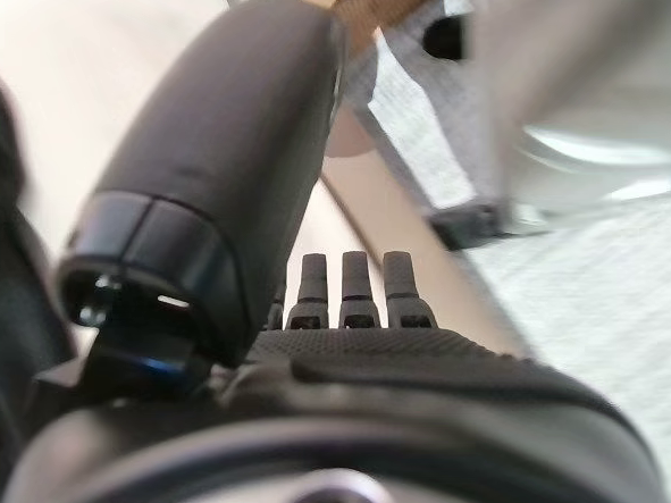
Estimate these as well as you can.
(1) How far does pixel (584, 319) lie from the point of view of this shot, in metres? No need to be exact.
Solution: Roughly 0.53 metres from the viewpoint.
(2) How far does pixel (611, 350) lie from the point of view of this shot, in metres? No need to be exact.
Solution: Roughly 0.52 metres from the viewpoint.
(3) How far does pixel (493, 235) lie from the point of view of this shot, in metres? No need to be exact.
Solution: Roughly 0.55 metres from the viewpoint.
